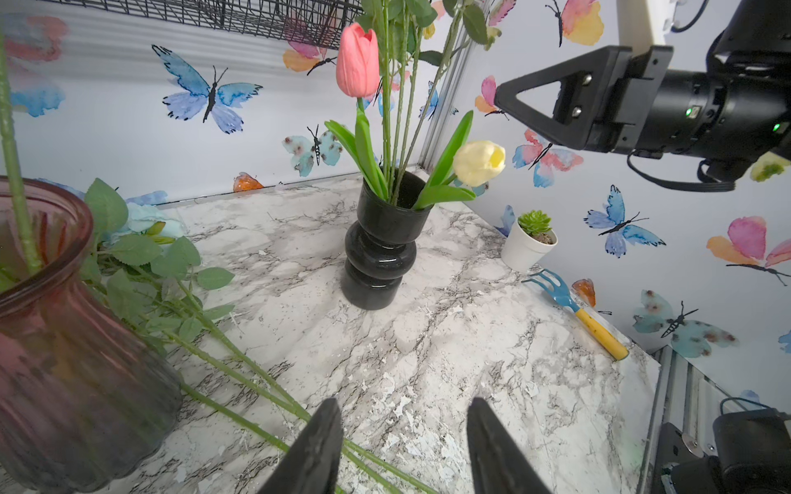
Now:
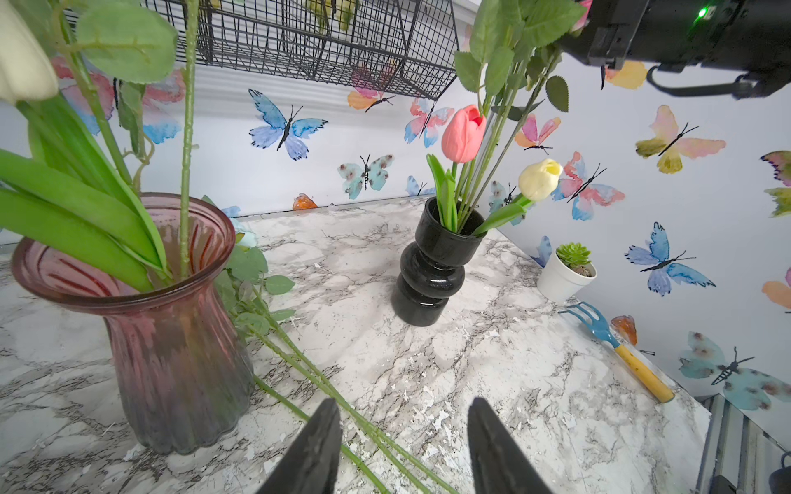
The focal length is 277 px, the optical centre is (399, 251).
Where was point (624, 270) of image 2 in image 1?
[583, 235]
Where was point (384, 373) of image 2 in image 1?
[340, 364]
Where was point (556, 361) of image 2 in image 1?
[519, 331]
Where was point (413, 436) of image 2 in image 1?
[372, 427]
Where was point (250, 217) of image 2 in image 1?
[181, 202]
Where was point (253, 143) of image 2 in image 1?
[171, 114]
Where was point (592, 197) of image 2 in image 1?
[552, 162]
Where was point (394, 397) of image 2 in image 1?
[351, 389]
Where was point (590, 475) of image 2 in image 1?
[552, 440]
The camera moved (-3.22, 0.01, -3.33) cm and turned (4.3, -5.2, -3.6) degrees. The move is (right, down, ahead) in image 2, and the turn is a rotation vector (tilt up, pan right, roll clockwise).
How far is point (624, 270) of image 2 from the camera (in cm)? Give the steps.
In image 1: (583, 235)
Lens distortion: small
With the camera's turn undone = (583, 235) rotated by (-4.3, 5.2, 3.6) degrees = (622, 269)
Shift in x = 622 - 624 = -2 px, too small to triangulate
Depth ≈ 63.3 cm
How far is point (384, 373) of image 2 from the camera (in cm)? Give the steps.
In image 1: (340, 364)
Lens distortion: small
With the camera's turn undone = (340, 364) rotated by (-4.3, 5.2, 3.6) degrees = (357, 384)
Shift in x = 357 - 384 = -27 px
Pixels from centre = 357 - 399 = -42 px
Depth = (focal length × move right - pixels from centre × move ahead) / shift = (277 × (-3.22) - (-42) × (-3.33)) / (-27) = (-891.94 - 139.86) / (-27) = -1031.8 / (-27) = 38.2 cm
